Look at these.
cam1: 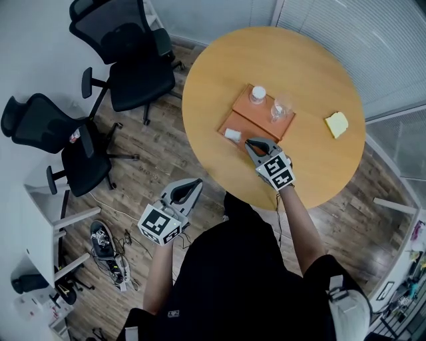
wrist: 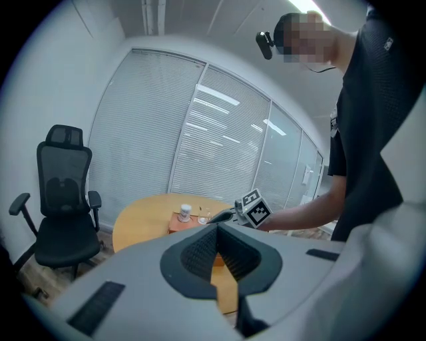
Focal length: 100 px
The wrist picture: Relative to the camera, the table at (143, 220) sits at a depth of 44.2 cm.
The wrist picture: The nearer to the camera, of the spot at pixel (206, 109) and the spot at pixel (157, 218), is the spot at pixel (157, 218).
